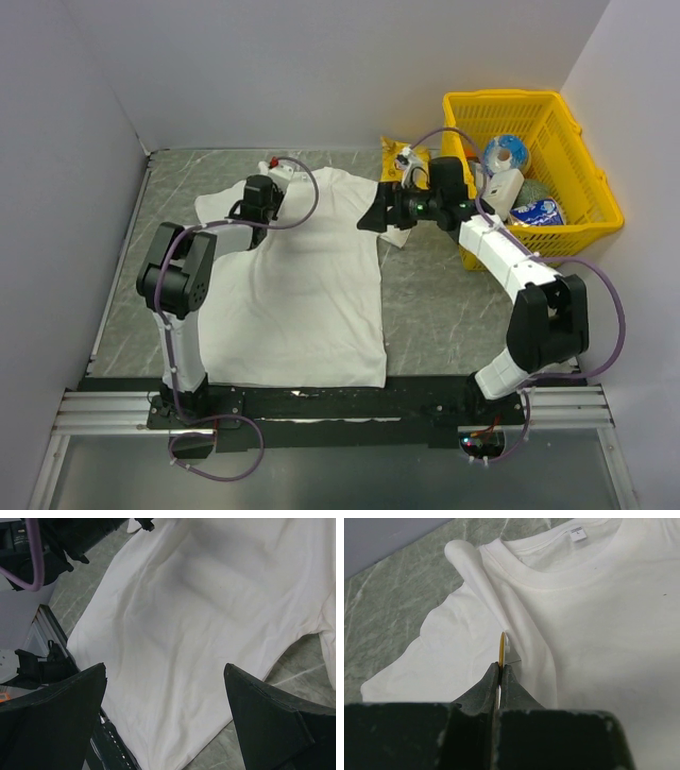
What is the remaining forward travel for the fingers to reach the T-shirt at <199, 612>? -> About 187 millimetres.
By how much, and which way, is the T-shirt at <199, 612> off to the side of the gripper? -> Best guess: 52 millimetres to the right.
